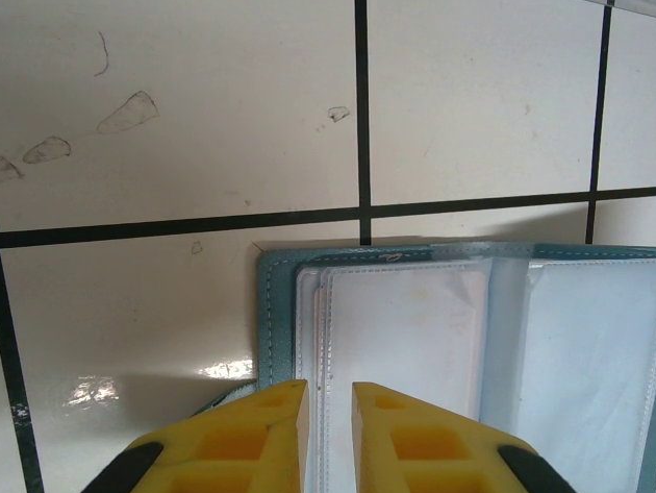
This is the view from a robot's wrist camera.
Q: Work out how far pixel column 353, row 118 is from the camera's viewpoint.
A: It's 0.125 metres away.
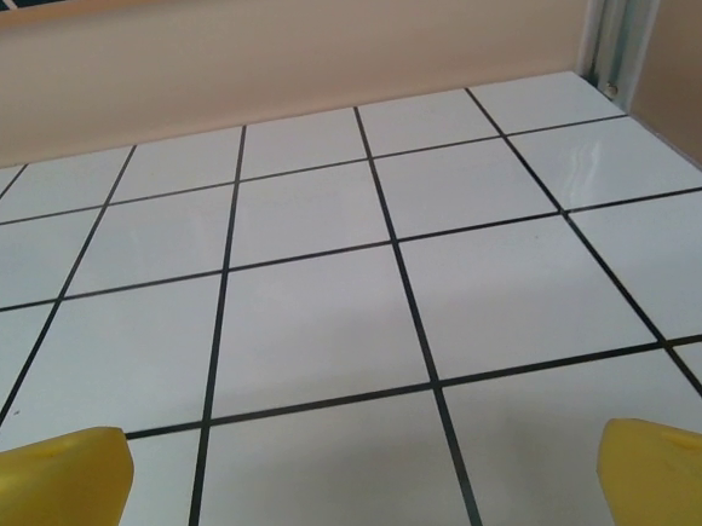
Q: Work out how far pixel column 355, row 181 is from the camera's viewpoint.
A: It's 0.334 metres away.
